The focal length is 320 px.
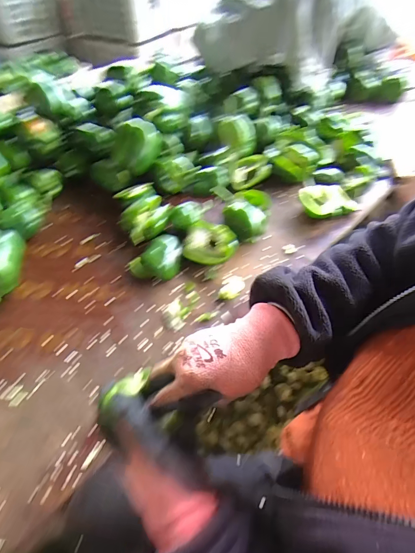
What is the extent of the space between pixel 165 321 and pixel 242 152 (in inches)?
17.21

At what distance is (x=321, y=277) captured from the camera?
0.32 meters

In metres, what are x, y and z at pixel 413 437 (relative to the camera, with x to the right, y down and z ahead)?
(0.140, 0.109, 0.217)

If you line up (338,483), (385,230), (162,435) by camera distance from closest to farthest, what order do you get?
(338,483)
(162,435)
(385,230)

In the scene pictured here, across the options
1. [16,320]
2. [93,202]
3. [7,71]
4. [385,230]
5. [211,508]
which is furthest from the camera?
[7,71]

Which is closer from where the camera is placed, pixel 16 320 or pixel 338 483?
pixel 338 483

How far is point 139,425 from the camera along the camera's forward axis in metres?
0.30

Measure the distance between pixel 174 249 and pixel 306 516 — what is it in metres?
0.47

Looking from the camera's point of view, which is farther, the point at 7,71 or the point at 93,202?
the point at 7,71

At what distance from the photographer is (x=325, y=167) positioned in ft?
2.45

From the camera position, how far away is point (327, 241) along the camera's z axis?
0.65 meters

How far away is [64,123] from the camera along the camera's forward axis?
0.72 m

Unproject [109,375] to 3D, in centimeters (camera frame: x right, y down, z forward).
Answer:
(-14.7, 14.9, 48.1)

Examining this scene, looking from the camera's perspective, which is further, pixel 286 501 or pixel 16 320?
pixel 16 320

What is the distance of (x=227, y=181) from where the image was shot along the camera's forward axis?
745 millimetres

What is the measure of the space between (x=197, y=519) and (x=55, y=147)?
74.6 cm

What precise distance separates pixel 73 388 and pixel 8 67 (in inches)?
54.89

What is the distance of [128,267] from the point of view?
592 millimetres

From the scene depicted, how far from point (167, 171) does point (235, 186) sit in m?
0.16

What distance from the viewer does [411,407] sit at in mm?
229

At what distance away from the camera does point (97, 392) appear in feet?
1.53

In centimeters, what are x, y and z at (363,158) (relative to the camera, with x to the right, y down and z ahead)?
(35.0, -26.5, 72.6)

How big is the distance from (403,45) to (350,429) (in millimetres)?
1081
